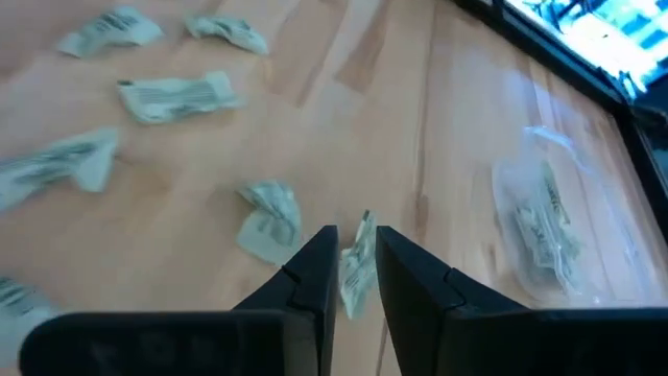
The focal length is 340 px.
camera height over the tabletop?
6.5 in.
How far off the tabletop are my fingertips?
3.1 in.
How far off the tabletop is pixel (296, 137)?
0.0 in.
